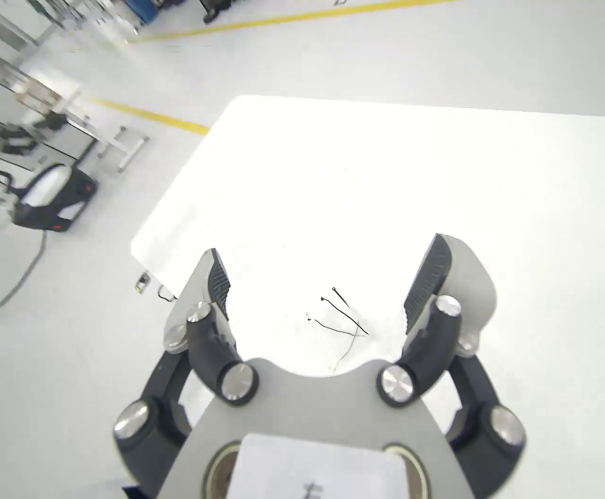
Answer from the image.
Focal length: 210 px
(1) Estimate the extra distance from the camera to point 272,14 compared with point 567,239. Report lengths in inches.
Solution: 77.5 inches.
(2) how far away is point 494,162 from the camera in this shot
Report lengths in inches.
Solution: 13.4 inches.
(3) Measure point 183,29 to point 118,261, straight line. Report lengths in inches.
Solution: 132.1 inches.
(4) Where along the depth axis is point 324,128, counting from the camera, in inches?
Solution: 19.9 inches.
